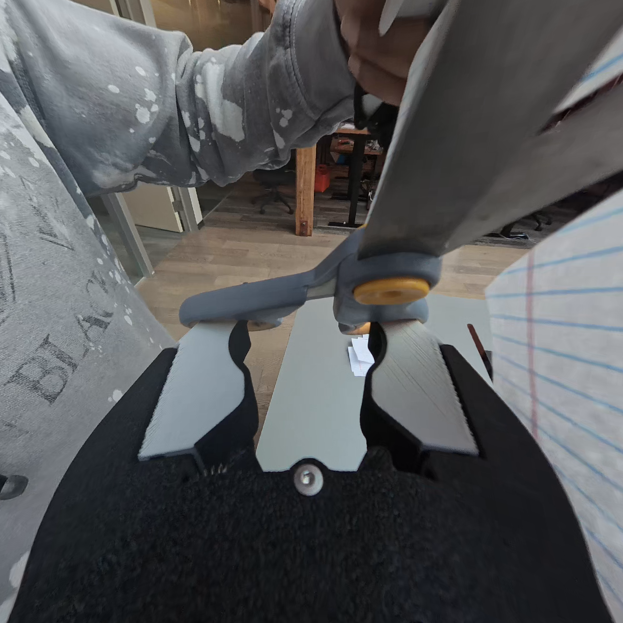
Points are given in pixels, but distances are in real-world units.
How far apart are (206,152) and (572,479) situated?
0.40 m

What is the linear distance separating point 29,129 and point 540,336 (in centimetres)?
33.5

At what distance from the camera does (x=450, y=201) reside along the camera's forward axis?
0.05m

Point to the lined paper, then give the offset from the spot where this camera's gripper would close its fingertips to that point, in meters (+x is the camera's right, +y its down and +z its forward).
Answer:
(556, 337), offset (0.072, 0.022, -0.076)

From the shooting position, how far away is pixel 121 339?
218mm

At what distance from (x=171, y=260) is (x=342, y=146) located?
3.03 meters

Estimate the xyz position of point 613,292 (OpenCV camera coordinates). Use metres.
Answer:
(0.072, -0.005, 0.062)

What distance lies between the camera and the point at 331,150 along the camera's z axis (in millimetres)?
3815

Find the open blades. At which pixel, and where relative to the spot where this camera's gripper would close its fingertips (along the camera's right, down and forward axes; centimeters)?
(455,152), offset (2.6, -1.4, -10.6)

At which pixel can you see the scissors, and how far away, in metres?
(249,300), 0.094 metres

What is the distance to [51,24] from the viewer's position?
19.8 centimetres

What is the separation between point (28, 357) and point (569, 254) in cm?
25.4

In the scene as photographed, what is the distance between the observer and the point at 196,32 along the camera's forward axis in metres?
2.94

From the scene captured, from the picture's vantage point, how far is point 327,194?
4318 millimetres

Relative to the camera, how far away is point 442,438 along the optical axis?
63 millimetres

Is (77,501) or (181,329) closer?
(77,501)

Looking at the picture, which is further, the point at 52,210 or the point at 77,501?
the point at 52,210

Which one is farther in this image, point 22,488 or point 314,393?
point 314,393

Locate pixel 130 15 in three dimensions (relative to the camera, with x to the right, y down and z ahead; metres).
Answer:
(-1.358, -2.225, 1.962)

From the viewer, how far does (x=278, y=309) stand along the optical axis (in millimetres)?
94
